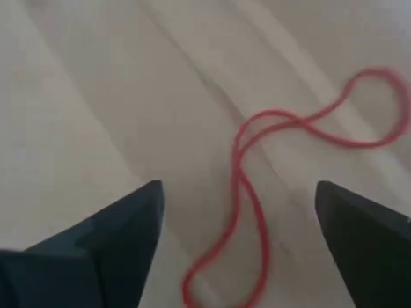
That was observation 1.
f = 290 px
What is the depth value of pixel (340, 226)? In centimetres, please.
approximately 8.8cm
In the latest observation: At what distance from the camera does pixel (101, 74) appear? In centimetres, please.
approximately 12.0cm
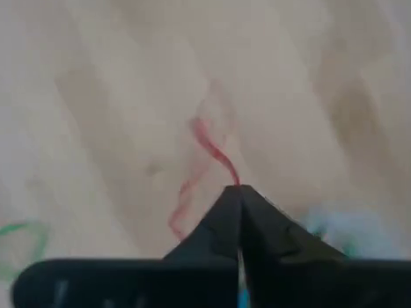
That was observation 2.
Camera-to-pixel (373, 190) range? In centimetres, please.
approximately 27.8cm
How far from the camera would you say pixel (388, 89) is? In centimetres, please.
approximately 27.0cm
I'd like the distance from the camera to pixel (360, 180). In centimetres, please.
approximately 27.7cm
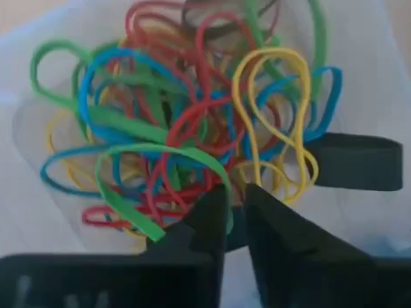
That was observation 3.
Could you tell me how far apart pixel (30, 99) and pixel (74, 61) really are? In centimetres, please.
approximately 3.1cm
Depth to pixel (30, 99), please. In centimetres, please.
approximately 14.9cm
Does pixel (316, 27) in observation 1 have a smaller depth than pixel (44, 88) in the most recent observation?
yes
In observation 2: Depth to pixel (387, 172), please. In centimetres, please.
approximately 27.7cm
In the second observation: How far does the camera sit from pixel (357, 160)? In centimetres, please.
approximately 27.5cm
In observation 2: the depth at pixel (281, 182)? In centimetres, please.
approximately 27.6cm
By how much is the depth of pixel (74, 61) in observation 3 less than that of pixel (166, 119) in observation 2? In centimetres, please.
12.2cm
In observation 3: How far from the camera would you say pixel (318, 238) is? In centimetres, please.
approximately 6.3cm
